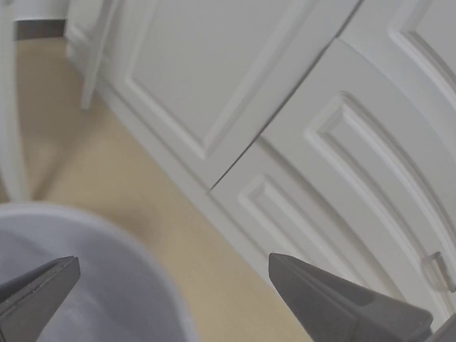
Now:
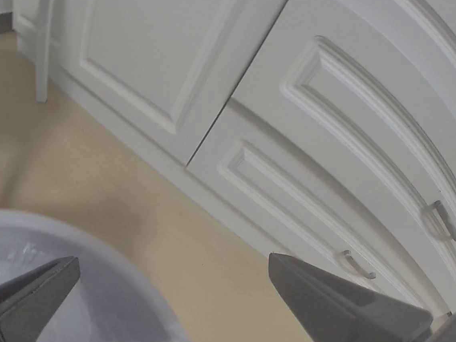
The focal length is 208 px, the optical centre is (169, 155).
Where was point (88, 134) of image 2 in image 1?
[123, 146]
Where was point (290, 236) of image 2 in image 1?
hidden
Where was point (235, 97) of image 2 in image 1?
[263, 135]
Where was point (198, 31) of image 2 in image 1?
[239, 72]
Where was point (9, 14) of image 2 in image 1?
[62, 21]
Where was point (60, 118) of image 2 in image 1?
[100, 127]
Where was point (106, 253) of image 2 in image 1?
[143, 251]
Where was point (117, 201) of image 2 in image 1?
[142, 212]
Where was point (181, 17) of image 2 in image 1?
[225, 57]
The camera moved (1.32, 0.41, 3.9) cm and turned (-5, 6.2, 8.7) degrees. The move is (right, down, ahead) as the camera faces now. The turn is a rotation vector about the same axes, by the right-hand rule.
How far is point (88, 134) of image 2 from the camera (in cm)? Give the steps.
Match in image 1: (123, 146)
Lens distortion: small
Without the rotation = (123, 146) rotated by (5, -6.2, -8.7) degrees = (96, 136)
Shift in x = 96 - 88 = 8 px, too small to triangulate
Depth ≈ 50.6 cm
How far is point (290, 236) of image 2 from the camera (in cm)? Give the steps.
Match in image 1: hidden, so can't triangulate
Depth ≈ 35.5 cm
